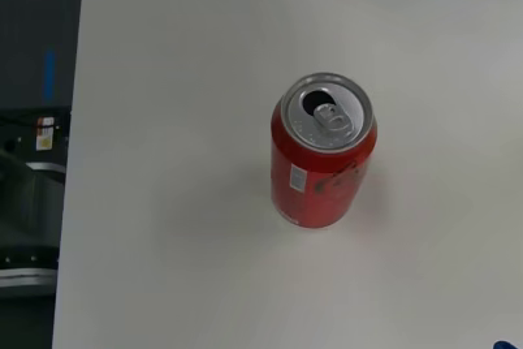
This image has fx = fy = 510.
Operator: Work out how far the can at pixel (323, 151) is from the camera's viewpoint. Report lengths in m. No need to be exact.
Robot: Approximately 0.30 metres
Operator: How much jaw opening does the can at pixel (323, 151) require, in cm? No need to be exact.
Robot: Approximately 6 centimetres
